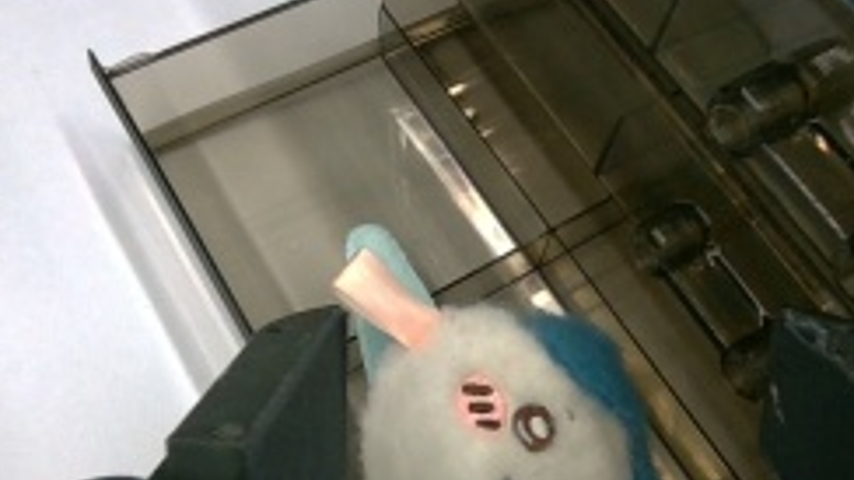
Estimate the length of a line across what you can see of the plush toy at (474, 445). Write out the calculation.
True size ≈ 5.1 cm
Opposite edges: (360, 476), (641, 401)
Size in pixels = √((641 - 360)² + (476 - 401)²) = 291 px
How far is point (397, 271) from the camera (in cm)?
13.4
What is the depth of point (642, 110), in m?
0.130
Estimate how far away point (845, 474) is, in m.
0.074
